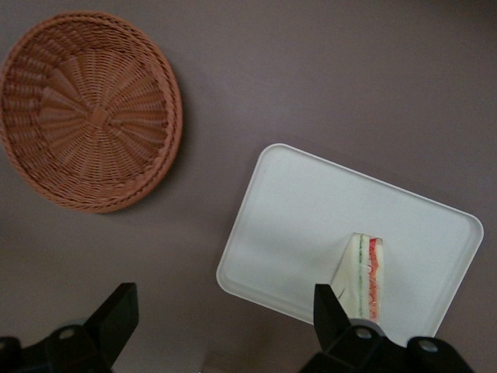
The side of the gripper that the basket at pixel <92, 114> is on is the left.
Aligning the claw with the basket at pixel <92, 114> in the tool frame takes 24.3 centimeters to the left and 12.0 centimeters up.
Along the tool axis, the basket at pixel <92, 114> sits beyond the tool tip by 34.9 centimeters.
